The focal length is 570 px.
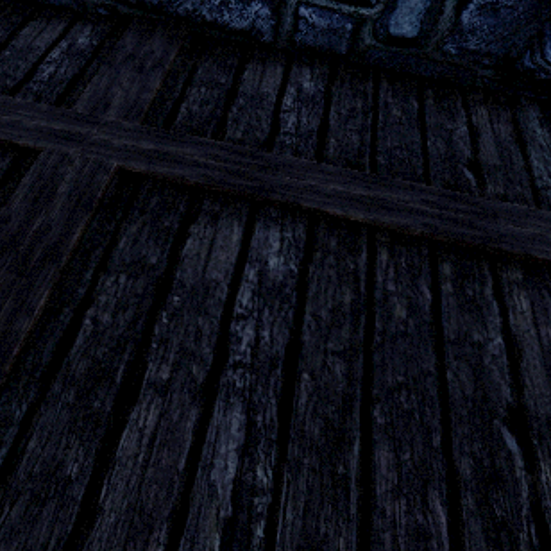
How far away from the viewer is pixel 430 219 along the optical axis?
2.40 metres

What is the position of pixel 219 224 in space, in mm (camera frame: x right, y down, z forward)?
(-224, -182, 2170)

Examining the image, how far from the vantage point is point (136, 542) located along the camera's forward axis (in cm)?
128

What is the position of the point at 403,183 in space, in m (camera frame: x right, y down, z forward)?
(0.49, -0.36, 2.55)

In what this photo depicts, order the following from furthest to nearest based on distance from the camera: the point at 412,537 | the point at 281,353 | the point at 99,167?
the point at 99,167 > the point at 281,353 > the point at 412,537

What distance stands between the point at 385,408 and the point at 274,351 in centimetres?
36

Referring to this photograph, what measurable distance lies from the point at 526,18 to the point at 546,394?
79.9 inches

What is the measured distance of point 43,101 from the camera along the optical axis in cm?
252

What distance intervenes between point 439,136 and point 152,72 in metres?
1.38

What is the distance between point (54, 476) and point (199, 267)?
2.92 ft

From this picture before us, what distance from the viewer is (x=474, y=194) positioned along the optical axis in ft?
8.71

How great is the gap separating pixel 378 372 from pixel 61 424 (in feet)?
3.17

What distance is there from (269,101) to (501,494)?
2.00 meters

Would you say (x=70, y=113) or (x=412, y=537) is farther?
(x=70, y=113)

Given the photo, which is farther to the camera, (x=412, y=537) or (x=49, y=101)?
(x=49, y=101)

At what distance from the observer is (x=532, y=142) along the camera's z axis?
307 centimetres

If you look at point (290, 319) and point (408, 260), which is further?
point (408, 260)

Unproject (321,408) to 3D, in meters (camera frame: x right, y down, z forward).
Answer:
(0.12, 0.39, 1.69)

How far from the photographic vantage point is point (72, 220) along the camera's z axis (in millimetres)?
1962

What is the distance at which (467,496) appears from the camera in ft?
5.26

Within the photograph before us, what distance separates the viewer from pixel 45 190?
2044mm

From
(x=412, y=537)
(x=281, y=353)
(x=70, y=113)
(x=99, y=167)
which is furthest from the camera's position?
(x=70, y=113)

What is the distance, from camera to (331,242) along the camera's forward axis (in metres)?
2.23
